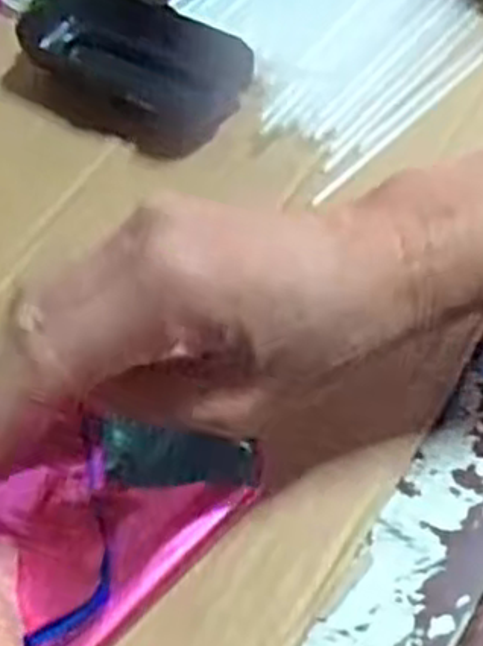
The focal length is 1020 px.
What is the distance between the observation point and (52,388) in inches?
11.50

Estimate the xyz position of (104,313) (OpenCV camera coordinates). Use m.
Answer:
(-0.038, -0.003, 0.286)

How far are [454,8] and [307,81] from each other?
3.69 inches

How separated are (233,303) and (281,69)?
0.683 feet

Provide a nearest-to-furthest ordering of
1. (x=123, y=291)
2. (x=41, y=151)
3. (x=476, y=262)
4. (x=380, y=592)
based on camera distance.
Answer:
(x=123, y=291)
(x=476, y=262)
(x=380, y=592)
(x=41, y=151)

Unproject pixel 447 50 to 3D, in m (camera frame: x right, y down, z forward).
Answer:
(0.098, -0.130, 0.481)

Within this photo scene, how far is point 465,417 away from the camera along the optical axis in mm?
379

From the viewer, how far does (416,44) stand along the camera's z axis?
1.590 ft

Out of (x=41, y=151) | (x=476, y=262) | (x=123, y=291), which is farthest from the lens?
(x=41, y=151)

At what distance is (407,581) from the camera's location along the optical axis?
0.345 meters

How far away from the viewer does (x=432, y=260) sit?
1.021 feet

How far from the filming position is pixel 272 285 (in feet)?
0.955

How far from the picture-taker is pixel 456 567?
34.7cm

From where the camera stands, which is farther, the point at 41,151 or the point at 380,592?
the point at 41,151

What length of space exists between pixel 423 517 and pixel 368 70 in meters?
0.218

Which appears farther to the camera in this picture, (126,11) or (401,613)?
(126,11)

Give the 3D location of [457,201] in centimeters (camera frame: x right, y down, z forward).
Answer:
(6.8, -3.8, 31.6)

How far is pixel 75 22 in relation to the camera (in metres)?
0.488

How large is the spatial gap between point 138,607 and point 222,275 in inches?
4.90

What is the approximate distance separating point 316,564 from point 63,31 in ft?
0.935

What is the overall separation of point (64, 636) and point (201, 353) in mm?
106

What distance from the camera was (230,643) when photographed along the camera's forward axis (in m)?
0.333

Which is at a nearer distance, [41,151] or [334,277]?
[334,277]
